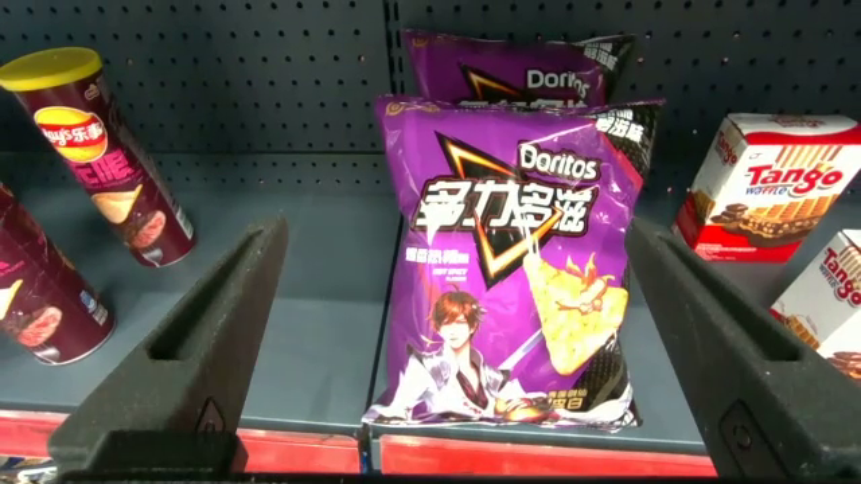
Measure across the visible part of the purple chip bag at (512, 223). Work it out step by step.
True size ≈ 21.4 cm
Edge pixels: (504, 421), (518, 112)
Size in pixels = √((518 - 504)² + (421 - 112)²) = 309 px
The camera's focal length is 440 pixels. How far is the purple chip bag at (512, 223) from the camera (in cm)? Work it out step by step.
Depth = focal length × true size / size in pixels = 440 × 21.4 / 309 = 30.5 cm
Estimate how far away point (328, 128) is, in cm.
49.0
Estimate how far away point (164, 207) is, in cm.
44.6
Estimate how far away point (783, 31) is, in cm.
38.7
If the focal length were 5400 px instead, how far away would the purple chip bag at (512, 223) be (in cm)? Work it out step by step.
Depth = focal length × true size / size in pixels = 5400 × 21.4 / 309 = 374.0 cm
